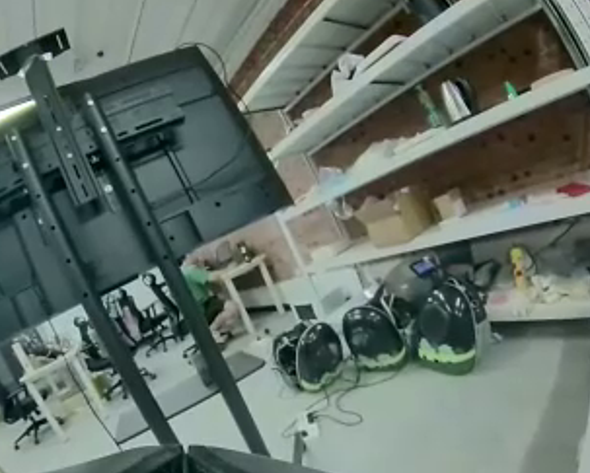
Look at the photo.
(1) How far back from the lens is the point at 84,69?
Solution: 204 cm
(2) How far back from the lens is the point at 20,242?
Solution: 59 cm
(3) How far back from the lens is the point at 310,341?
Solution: 160 cm
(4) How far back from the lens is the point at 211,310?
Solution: 310 cm
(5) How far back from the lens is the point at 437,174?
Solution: 213 cm
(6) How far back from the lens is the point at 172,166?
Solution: 84 cm
